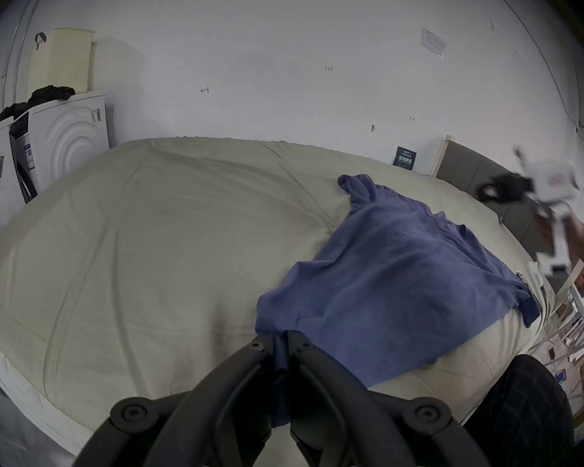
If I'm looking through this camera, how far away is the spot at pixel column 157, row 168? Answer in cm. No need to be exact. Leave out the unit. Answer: 45
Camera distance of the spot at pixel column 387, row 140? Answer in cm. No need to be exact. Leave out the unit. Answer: 112
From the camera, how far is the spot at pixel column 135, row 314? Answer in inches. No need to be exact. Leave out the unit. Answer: 6
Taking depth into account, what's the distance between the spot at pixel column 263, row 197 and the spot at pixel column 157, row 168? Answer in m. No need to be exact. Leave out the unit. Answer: 0.34
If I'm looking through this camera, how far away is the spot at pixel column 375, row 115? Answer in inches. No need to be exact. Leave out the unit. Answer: 40
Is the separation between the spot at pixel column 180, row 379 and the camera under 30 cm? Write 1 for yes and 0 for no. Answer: 1
